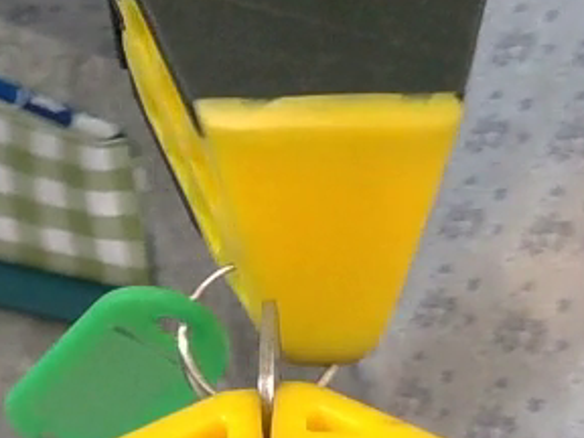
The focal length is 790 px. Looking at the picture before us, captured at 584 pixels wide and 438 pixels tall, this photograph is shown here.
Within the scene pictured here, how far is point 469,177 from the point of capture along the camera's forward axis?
0.773 meters

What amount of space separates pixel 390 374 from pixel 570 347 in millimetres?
184

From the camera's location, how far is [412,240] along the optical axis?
0.108 m

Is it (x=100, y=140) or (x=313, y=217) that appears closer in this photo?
(x=313, y=217)

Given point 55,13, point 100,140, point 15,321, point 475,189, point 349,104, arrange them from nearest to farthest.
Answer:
point 349,104 < point 15,321 < point 100,140 < point 475,189 < point 55,13

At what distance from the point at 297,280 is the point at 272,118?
23mm

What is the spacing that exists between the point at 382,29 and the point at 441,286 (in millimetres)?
688

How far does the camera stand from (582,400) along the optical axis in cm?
66.9

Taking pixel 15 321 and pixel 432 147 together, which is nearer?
pixel 432 147

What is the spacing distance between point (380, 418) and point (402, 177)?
0.108 feet

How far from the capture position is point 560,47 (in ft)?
2.391

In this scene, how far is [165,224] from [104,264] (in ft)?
0.357

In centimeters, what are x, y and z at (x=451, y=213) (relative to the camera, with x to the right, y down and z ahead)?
(15.3, -0.7, 78.1)

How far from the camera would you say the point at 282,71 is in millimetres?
101

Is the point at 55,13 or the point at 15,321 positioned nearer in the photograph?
the point at 15,321

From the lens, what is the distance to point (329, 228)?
0.105m

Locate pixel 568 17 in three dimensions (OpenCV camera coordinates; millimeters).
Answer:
(256, -187, 727)

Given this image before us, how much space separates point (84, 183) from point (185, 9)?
58.5cm

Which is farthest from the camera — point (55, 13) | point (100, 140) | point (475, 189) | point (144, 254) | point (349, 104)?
point (55, 13)

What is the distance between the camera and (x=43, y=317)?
568 mm

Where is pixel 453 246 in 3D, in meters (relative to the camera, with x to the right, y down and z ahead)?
(0.153, 0.024, 0.774)

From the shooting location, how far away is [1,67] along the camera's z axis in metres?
0.690

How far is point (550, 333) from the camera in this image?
0.696m
